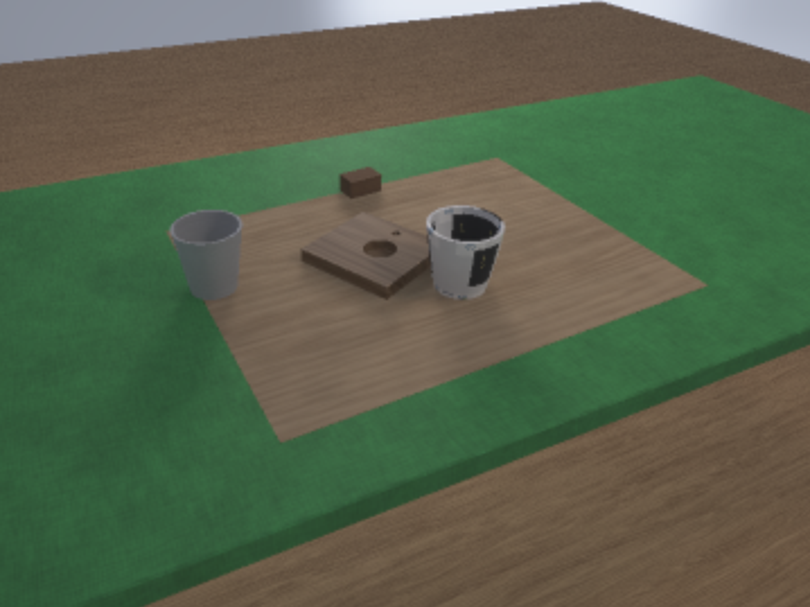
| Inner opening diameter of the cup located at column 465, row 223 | 3.0 inches |
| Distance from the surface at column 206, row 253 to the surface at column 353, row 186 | 11.8 inches |
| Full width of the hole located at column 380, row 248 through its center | 1.6 inches |
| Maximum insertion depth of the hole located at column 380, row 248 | 0.5 inches |
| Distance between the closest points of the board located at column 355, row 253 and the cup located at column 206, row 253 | 3.1 inches |
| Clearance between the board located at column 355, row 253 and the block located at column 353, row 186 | 2.8 inches |
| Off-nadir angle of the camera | 54° |
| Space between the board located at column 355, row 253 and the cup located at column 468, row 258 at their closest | 0.5 inches |
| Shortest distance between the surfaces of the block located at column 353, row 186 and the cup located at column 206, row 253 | 9.2 inches |
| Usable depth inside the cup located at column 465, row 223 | 3.0 inches |
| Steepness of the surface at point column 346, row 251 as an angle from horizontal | 0° |
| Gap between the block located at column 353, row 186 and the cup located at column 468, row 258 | 8.3 inches |
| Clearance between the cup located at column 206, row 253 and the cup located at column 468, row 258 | 7.9 inches |
